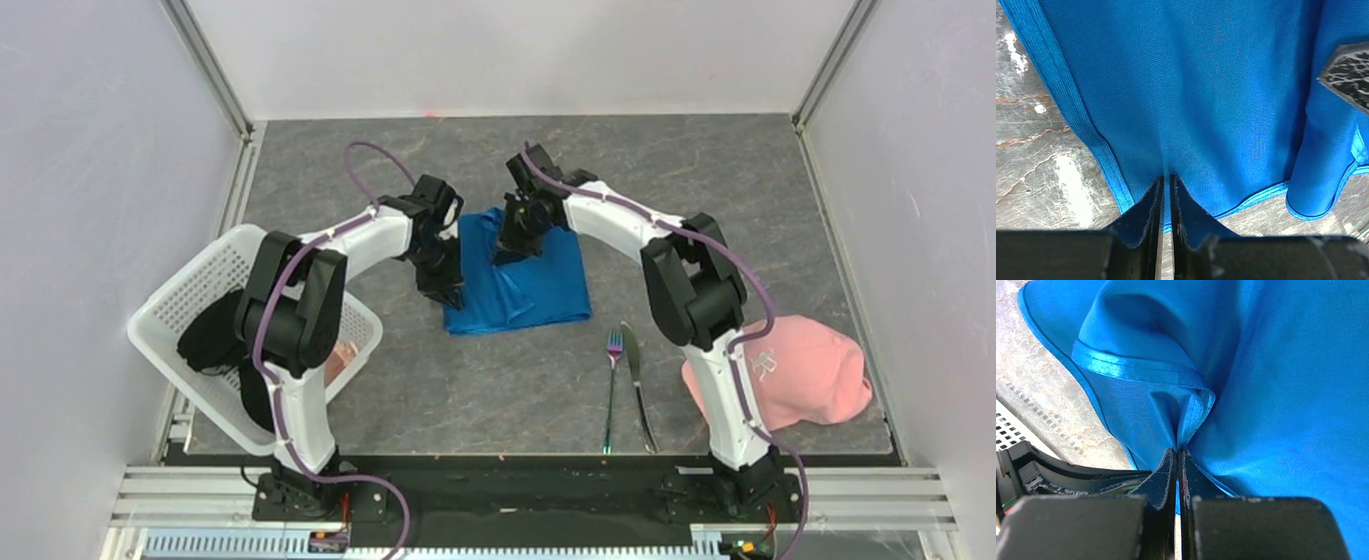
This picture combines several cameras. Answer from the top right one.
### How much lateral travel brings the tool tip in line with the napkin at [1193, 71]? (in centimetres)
1.2 centimetres right, roughly.

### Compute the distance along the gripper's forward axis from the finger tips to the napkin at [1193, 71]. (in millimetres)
About 14 millimetres along the axis.

